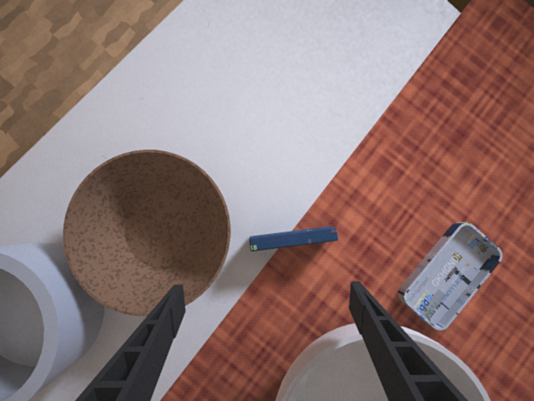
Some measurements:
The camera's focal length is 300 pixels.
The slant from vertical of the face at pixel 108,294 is 24 deg.
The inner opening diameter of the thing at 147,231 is 94 mm.
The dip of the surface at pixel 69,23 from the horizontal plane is 0 deg.
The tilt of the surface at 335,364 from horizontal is 0 deg.
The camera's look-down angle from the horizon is 86 deg.
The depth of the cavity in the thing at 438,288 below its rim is 8 mm.
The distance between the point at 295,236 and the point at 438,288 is 113 mm.
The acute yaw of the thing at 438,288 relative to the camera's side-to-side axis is 48 deg.
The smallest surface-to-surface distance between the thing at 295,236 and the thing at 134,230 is 15 mm.
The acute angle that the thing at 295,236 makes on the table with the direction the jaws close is 6 deg.
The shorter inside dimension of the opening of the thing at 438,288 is 34 mm.
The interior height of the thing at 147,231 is 33 mm.
